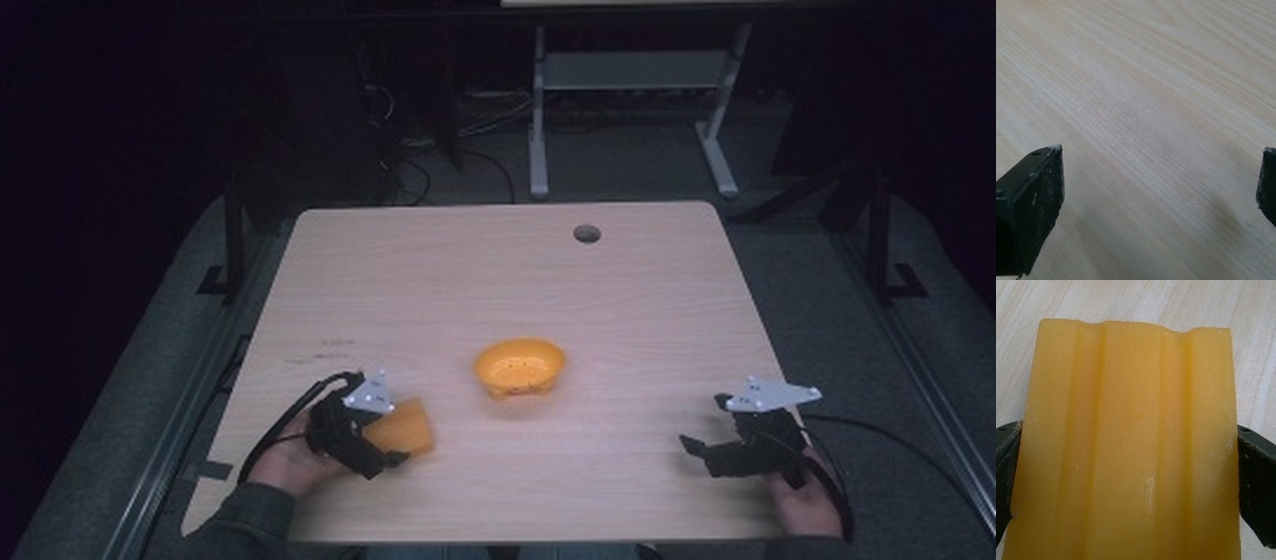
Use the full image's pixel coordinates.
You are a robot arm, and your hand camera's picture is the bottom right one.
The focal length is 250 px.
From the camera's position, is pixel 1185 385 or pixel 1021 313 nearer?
pixel 1185 385

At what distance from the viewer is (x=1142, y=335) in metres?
0.08

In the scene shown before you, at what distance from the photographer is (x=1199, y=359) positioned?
0.282 ft

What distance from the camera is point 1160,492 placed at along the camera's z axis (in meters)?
0.07

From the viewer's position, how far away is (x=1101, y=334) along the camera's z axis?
0.08m

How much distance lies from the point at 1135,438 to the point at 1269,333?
100 millimetres

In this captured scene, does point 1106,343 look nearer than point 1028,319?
Yes

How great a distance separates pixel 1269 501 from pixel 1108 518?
4.4cm

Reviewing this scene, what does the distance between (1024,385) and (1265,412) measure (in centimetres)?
11.3

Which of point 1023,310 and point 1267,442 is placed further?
point 1023,310

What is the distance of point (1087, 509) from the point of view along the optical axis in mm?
69

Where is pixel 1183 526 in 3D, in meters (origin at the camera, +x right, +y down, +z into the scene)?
(0.013, 0.030, 0.073)

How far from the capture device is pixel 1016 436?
7.6 cm

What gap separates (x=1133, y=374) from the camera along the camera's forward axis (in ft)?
0.26

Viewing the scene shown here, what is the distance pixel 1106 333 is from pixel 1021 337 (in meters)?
0.06

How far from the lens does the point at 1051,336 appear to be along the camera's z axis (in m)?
0.08

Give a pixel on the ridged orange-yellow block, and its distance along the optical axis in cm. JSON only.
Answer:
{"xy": [1130, 438], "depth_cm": 7.4}

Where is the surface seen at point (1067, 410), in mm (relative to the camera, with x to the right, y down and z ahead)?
(-21, -3, 75)
